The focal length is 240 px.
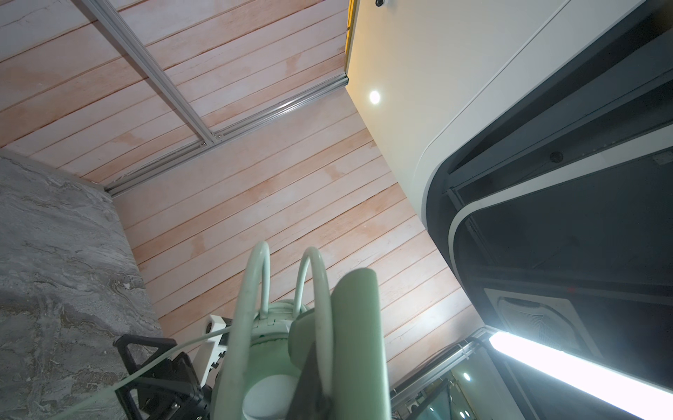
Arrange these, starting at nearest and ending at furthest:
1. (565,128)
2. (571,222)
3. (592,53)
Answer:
(592,53) < (565,128) < (571,222)

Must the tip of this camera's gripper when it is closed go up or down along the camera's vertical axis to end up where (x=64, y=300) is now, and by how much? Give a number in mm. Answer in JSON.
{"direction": "down", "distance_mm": 116}

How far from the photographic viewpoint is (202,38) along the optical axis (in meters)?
0.585

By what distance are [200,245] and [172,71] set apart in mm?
504

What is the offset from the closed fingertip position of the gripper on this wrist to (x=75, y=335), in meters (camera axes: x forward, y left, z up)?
(0.395, 0.527, -0.179)

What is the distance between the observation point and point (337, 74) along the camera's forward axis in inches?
36.78

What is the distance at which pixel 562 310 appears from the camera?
1.873m

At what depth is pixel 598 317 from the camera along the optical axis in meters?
1.739

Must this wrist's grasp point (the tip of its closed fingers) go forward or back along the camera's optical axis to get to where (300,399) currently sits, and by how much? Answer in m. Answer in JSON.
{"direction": "back", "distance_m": 0.029}

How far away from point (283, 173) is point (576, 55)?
1.494 metres

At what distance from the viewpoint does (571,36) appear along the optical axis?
3.621ft

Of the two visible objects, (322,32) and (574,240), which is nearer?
(322,32)

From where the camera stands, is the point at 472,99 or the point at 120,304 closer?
the point at 120,304

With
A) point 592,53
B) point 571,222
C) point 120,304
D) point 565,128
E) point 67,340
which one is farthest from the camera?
point 571,222

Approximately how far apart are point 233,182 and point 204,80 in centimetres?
31.8

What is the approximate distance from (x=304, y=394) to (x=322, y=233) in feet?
2.656

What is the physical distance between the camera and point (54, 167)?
2.137ft

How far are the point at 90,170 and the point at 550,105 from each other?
267.3 centimetres

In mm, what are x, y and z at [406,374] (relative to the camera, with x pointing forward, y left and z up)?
(808, -265, -506)

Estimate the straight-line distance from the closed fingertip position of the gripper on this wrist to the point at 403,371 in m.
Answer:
0.880

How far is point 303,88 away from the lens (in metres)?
0.904

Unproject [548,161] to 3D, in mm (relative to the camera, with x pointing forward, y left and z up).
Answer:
(2010, -1865, 438)

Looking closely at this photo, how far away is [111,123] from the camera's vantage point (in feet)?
2.104

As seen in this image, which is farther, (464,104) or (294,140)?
(464,104)

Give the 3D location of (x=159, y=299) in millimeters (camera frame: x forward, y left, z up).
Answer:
(795, 572, -260)

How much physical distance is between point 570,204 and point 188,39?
2729 mm

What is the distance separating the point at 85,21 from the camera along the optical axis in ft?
1.479
